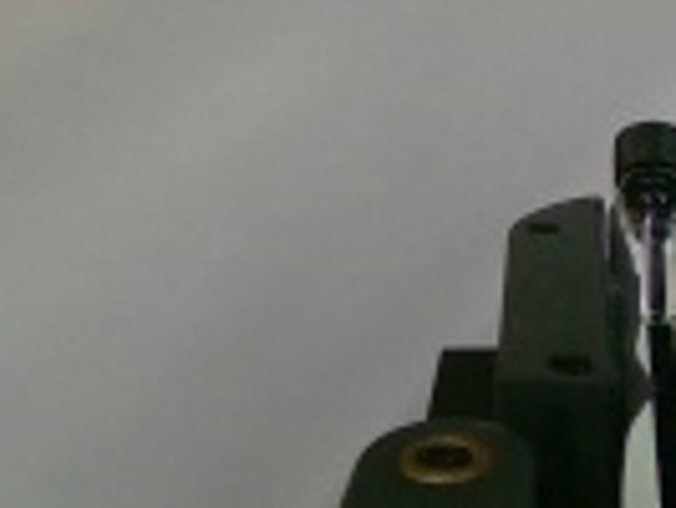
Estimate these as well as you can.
what is distance of the spot at (348, 68) to the camera
[mm] Format: JSON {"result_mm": 190}
Tell me the distance between the camera and the spot at (292, 368). [mm] Format: JSON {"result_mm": 158}
The spot at (277, 373) or the spot at (581, 429): which one is nearer the camera? Format: JSON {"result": "spot at (581, 429)"}
depth from camera for the spot at (576, 464)
[mm] Format: JSON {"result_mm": 78}
Give me the range from the camera to the spot at (637, 383). [mm] Format: JSON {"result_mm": 89}
